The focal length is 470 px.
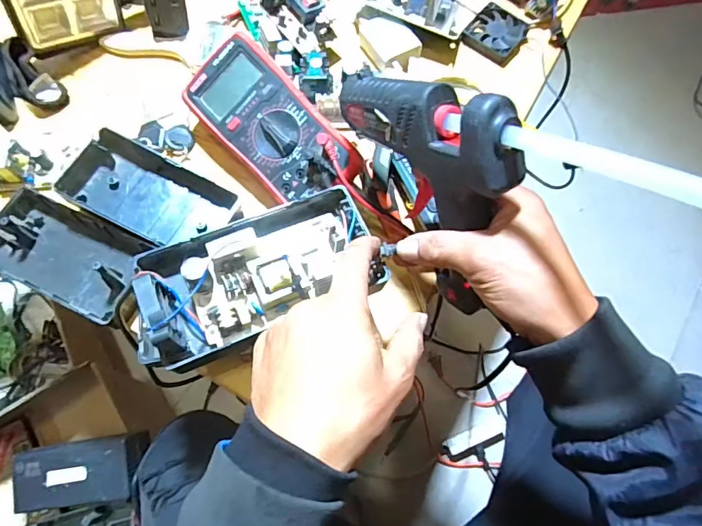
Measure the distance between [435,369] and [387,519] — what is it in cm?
29.1

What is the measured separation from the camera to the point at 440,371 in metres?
0.965

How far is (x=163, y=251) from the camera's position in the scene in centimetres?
35.1

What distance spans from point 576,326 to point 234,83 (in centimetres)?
36.8

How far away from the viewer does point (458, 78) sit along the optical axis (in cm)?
51.1

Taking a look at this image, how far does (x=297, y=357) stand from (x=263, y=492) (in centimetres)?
6.8

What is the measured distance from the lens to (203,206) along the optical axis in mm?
457

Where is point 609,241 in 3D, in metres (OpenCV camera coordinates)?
(0.615, -0.051, 1.103)

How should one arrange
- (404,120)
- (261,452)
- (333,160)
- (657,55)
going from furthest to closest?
(657,55) → (333,160) → (404,120) → (261,452)

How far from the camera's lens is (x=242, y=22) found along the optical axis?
0.544m

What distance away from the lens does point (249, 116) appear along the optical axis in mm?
442

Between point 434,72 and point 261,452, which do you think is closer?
point 261,452

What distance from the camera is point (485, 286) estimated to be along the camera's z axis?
11.68 inches

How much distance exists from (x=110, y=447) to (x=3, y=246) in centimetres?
27.3

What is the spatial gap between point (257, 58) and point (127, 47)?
0.632 ft

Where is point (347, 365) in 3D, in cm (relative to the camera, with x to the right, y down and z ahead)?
(-0.2, 5.6, 25.4)

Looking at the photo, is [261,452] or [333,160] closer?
[261,452]

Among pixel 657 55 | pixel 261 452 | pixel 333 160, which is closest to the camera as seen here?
pixel 261 452

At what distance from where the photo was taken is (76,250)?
1.463 ft

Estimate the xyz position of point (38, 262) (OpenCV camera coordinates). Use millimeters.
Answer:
(-292, -1, 441)

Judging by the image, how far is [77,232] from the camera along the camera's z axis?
0.453 metres

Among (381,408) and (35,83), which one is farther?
(35,83)

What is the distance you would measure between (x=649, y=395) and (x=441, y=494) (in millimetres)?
690
